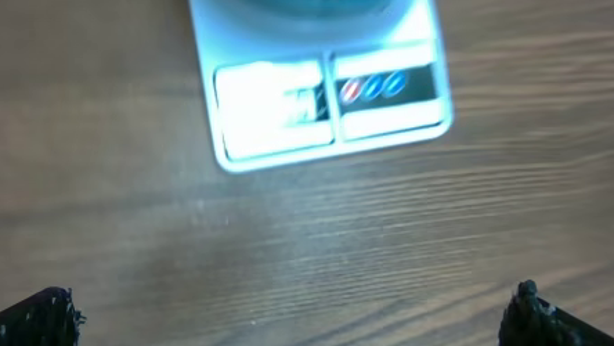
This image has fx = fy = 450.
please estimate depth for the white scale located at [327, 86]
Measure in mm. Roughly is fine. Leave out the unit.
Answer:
279
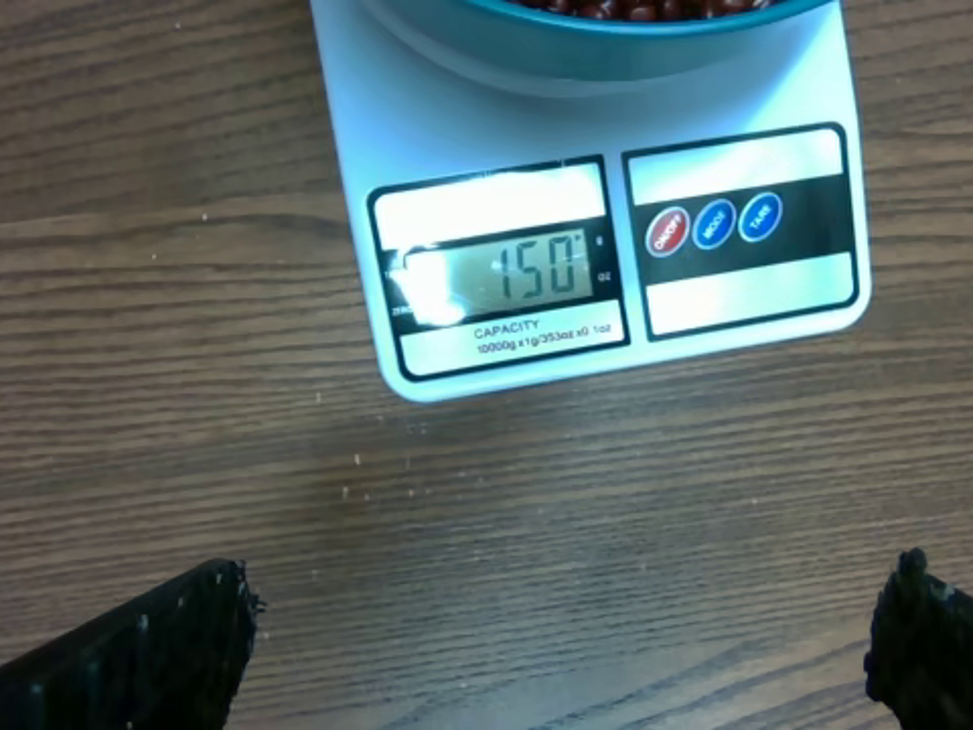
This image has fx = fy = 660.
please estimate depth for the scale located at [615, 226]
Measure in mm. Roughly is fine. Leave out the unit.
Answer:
192
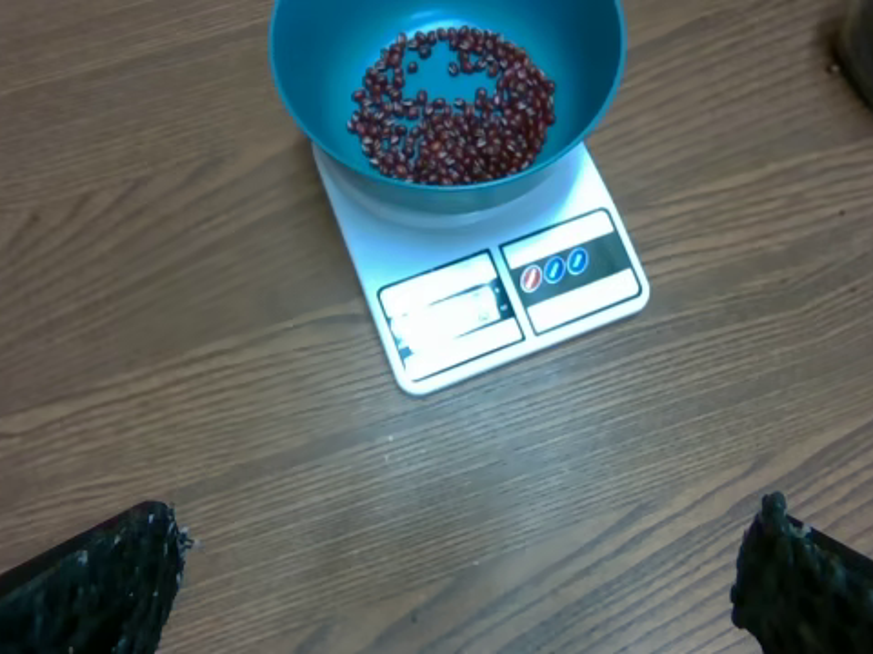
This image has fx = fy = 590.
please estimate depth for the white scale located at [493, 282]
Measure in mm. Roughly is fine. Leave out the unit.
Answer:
330
